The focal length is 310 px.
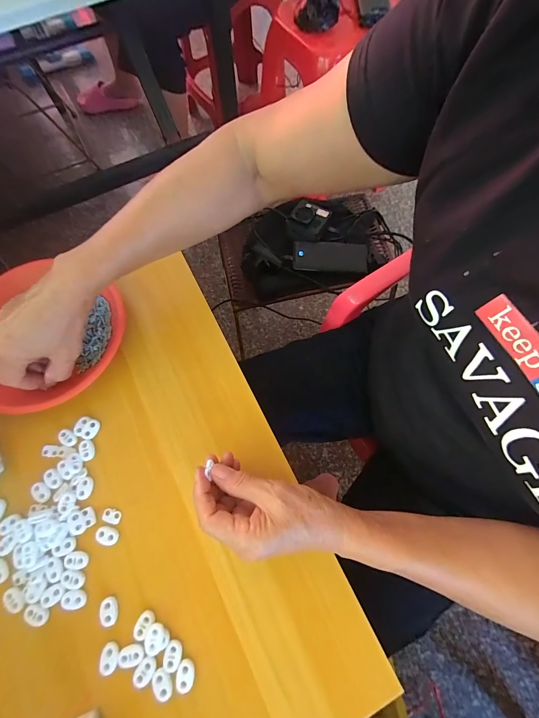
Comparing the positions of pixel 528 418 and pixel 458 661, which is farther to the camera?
pixel 458 661

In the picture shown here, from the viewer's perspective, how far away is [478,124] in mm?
169

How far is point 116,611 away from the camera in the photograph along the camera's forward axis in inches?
11.28

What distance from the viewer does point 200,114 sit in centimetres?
123.7

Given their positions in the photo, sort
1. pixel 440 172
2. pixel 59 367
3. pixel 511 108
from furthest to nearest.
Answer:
pixel 59 367 → pixel 440 172 → pixel 511 108

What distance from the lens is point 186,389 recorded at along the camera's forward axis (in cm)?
36.5

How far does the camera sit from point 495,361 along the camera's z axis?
209mm

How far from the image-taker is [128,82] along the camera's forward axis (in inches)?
47.73

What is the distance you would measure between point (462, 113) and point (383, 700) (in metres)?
0.444

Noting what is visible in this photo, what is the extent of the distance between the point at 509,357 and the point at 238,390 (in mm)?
264

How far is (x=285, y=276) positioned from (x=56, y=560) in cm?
54.6

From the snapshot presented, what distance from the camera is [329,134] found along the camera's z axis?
0.768 ft

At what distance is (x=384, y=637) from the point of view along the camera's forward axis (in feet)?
1.196

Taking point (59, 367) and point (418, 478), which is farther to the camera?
point (418, 478)

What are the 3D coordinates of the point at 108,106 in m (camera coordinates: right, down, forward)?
(-0.667, -1.047, 1.273)

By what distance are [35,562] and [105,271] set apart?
0.290 metres

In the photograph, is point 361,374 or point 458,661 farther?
point 458,661

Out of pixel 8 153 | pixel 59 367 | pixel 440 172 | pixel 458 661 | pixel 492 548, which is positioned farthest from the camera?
pixel 8 153

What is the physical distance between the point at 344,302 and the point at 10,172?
5.484 ft

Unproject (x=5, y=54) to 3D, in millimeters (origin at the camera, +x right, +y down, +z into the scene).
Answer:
(-372, -429, 432)

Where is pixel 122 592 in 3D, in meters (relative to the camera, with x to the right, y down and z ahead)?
(-0.142, 0.225, 0.295)

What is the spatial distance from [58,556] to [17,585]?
0.043 m

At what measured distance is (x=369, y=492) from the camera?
0.493 m
